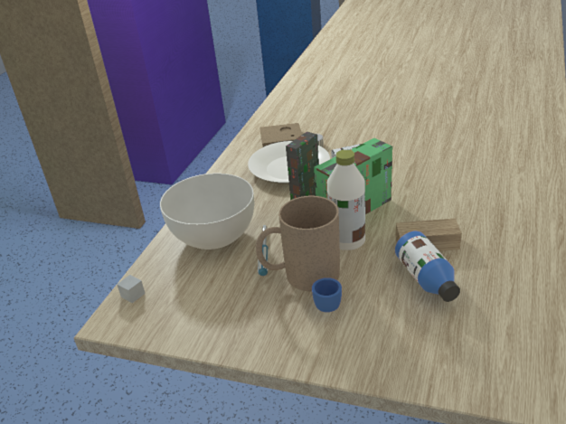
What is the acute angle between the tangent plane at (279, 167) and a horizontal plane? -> 0 deg
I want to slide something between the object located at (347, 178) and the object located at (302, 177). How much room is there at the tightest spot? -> 0.075 m
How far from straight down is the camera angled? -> 56 deg
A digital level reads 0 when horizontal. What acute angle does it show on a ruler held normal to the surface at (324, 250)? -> 1 deg
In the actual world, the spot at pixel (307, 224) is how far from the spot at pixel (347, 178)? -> 0.099 m
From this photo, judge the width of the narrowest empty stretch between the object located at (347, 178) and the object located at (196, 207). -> 0.128 m
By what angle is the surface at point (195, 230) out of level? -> 86 deg
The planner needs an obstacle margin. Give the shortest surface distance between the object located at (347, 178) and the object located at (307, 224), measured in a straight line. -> 0.032 m
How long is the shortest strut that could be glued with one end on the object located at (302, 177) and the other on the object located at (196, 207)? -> 0.071 m
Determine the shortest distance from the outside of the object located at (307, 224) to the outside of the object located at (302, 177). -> 0.114 m
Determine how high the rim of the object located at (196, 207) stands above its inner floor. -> 0.083 m
